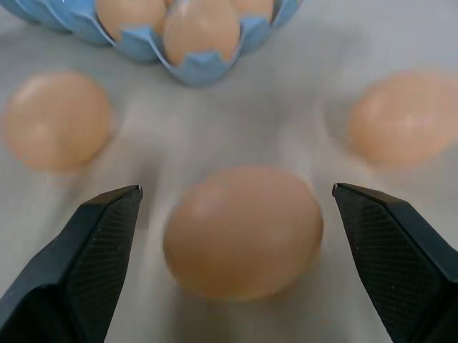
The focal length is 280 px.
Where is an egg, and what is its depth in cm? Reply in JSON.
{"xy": [244, 231], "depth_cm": 7.8}
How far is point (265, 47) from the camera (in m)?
0.185
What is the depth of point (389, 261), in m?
0.069
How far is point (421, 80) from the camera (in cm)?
11.1
